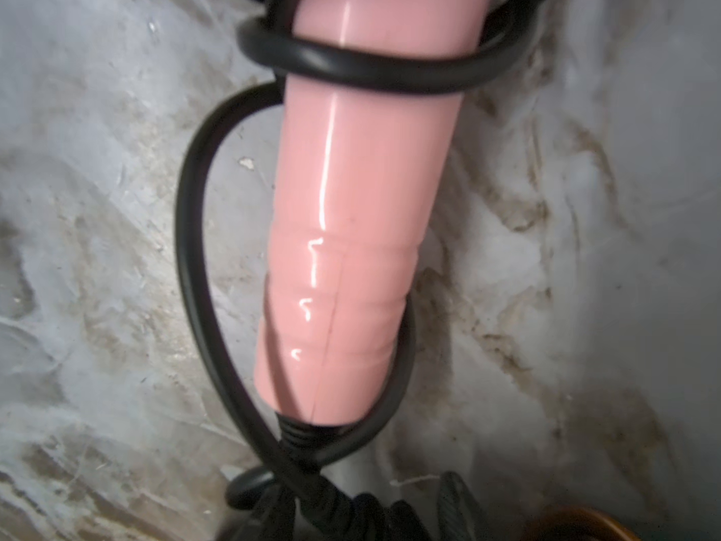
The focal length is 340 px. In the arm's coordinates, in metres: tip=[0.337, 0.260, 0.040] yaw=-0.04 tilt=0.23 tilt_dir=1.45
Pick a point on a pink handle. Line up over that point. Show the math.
Pink handle: pixel (362, 142)
Spot straight below the gripper: (368, 439)
Offset right in the image: about -0.002 m
Offset up in the image: about 0.083 m
Image right, in the arm's axes = (cos(yaw), sin(yaw)) = (cos(-0.04), sin(-0.04)) = (0.999, -0.040)
Image up, in the arm's axes = (-sin(yaw), cos(yaw)) = (0.040, 0.999)
Move = offset right * image right + offset up * image up = -0.002 * (0.999, -0.040) + 0.083 * (0.040, 0.999) = (0.001, 0.083) m
Target = tip + move = (0.337, 0.260) + (0.001, 0.083) = (0.338, 0.343) m
Distance to move = sqrt(0.001^2 + 0.083^2) = 0.083 m
Lined up before moving (within 0.02 m)? 0.083 >= 0.02, so no
